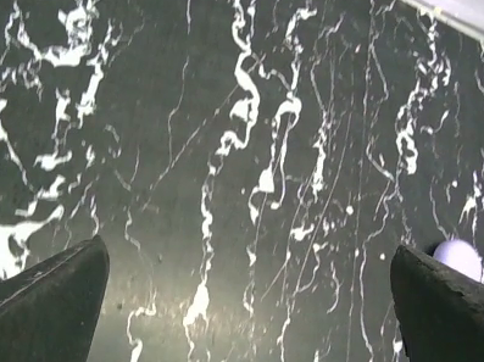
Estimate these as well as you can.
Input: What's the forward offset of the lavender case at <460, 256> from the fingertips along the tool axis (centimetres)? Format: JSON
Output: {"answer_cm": 14.5}
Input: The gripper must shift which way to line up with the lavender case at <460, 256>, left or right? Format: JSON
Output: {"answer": "right"}
